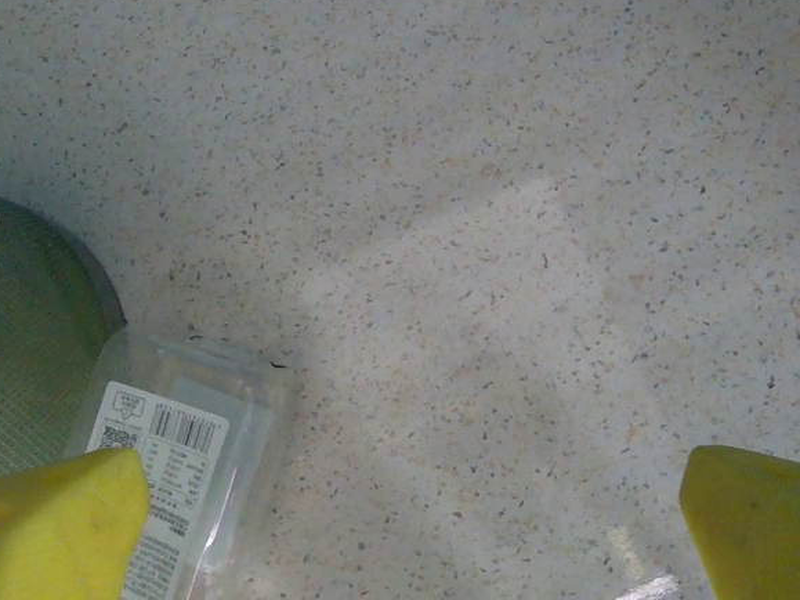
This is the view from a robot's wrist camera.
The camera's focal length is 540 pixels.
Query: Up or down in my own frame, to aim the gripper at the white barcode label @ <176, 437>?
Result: down
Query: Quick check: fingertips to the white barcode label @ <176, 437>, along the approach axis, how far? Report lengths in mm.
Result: ~108 millimetres
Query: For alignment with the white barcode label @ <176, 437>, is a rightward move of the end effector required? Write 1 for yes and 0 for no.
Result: 0
